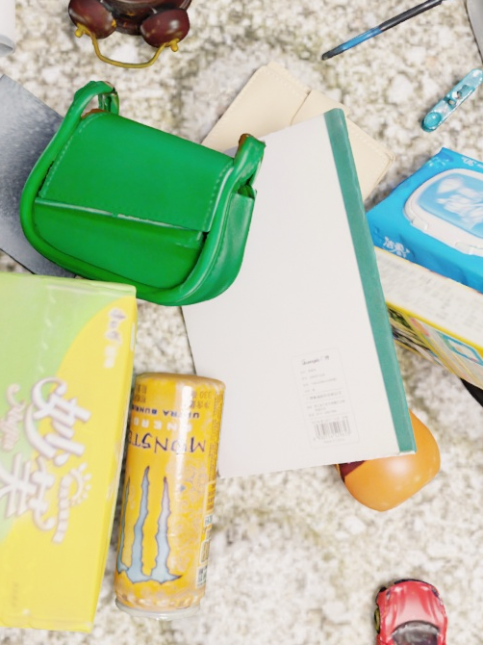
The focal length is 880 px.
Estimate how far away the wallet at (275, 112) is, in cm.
61.2
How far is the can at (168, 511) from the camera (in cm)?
55.7
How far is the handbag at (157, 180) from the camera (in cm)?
54.0
